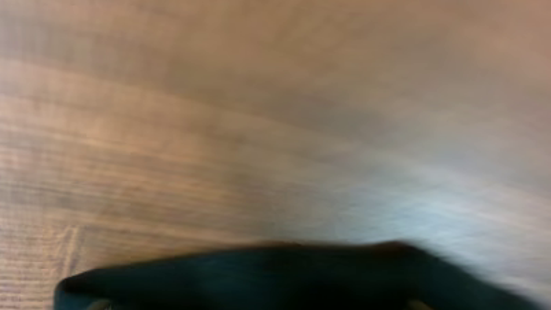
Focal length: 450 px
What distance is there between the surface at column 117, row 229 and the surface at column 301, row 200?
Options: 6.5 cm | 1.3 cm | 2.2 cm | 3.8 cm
6.5 cm
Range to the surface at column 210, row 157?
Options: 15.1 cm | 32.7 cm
15.1 cm
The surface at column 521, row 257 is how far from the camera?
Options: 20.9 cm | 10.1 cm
20.9 cm
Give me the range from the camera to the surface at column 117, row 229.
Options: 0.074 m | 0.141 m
0.141 m
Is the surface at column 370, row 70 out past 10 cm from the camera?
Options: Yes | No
Yes
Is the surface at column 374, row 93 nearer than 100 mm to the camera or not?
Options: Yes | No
No
